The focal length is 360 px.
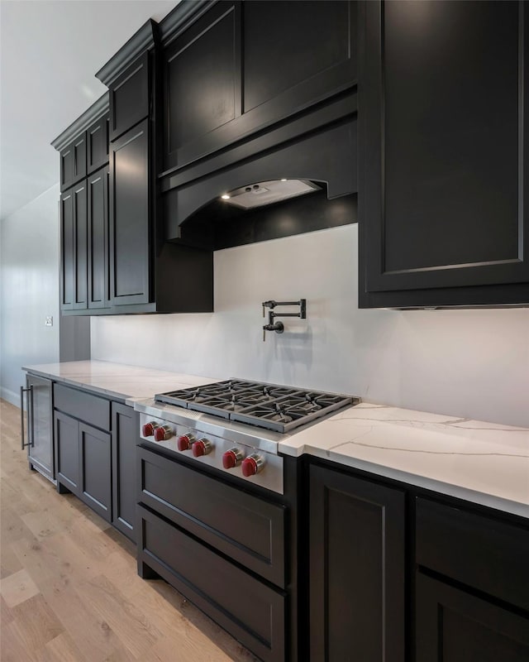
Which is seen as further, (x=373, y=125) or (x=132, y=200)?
(x=132, y=200)

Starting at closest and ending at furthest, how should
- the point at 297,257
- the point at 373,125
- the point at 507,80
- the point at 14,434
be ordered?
the point at 507,80 < the point at 373,125 < the point at 297,257 < the point at 14,434

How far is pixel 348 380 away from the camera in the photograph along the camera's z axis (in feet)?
5.56

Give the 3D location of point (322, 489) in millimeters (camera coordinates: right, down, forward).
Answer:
(177, 481, 1080)

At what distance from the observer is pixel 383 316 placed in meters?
1.58

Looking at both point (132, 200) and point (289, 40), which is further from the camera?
point (132, 200)

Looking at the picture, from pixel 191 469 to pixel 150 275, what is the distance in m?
1.15

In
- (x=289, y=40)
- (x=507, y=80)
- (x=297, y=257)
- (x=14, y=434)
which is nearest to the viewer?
(x=507, y=80)

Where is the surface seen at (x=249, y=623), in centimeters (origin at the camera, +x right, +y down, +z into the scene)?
(-6, 106, 129)

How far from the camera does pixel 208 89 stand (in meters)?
1.76

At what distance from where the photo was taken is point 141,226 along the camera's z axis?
2.12 meters

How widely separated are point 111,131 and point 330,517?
8.42 feet

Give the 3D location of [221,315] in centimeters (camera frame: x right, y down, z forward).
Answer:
(-28, -10, 231)

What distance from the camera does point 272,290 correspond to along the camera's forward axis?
202 centimetres

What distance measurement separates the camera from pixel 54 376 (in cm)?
254

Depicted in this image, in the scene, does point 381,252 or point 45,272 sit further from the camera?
point 45,272

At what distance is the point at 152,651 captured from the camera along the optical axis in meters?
1.41

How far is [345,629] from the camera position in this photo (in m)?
1.06

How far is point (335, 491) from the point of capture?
106 cm

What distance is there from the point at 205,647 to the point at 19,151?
415 centimetres

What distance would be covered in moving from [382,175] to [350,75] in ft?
1.34

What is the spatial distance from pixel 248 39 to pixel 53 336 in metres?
3.96

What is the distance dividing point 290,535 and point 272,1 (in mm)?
2060
